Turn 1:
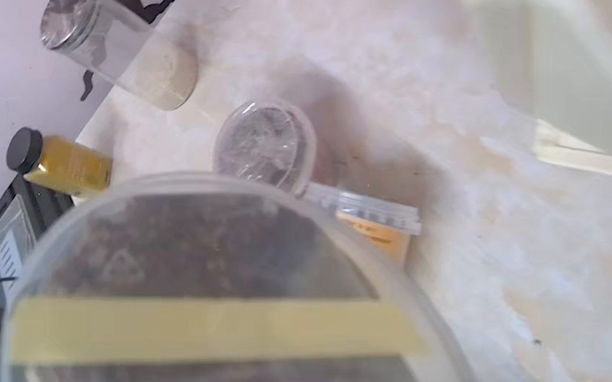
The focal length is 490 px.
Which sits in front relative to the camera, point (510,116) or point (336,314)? Looks like point (336,314).
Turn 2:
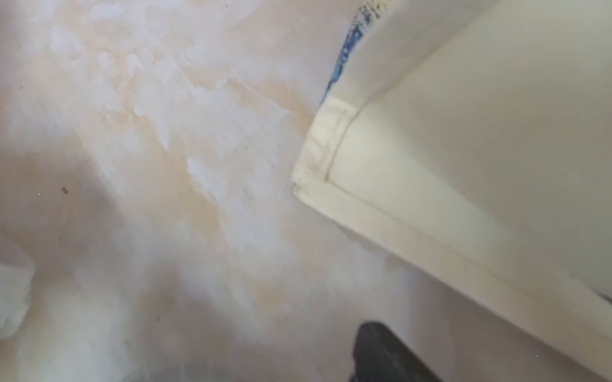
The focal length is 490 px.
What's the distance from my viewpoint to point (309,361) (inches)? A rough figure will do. Depth: 6 in.
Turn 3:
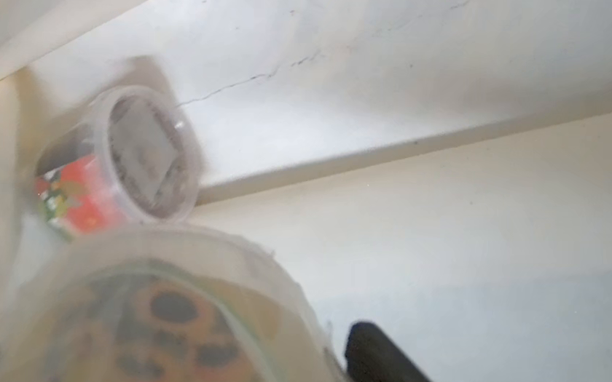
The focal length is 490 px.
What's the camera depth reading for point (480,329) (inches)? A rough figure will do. 9 in or so.
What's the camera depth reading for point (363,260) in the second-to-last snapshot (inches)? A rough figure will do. Roughly 7 in.
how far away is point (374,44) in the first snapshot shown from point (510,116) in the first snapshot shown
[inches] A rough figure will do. Roughly 4 in.
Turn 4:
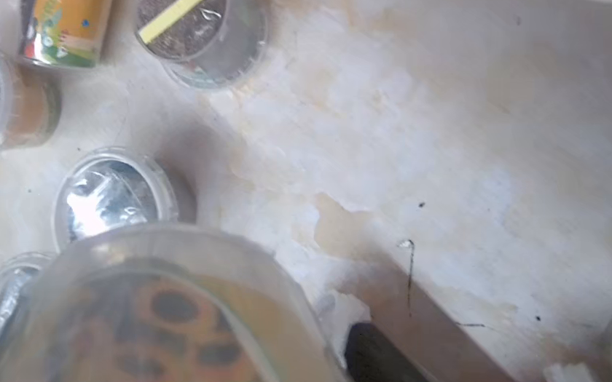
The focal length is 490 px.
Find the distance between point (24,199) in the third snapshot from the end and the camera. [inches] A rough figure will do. 6 in.
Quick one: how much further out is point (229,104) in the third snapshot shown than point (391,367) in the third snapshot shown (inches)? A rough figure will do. 6 in more distance.
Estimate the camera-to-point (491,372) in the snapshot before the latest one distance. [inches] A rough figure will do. It's about 9 in away.
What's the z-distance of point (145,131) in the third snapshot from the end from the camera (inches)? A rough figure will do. I'd estimate 7 in.
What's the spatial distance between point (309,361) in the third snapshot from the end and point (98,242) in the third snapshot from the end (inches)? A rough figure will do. It's about 3 in.
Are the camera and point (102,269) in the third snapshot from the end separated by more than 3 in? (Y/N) Y.
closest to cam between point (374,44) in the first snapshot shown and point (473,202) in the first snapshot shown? Point (473,202) in the first snapshot shown is closer to the camera.
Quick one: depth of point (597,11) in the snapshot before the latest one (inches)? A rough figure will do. The camera is 8 in from point (597,11) in the snapshot before the latest one.
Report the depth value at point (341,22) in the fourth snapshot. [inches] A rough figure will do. Roughly 11 in.
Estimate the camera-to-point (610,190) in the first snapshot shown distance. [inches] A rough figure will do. It's about 13 in away.
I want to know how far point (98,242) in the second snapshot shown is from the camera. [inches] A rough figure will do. Approximately 6 in.
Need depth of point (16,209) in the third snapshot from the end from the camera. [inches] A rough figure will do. About 6 in from the camera.
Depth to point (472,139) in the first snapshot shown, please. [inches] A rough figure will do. Somewhere near 14 in.
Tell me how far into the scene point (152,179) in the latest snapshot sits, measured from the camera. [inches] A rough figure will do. I'd say 10 in.
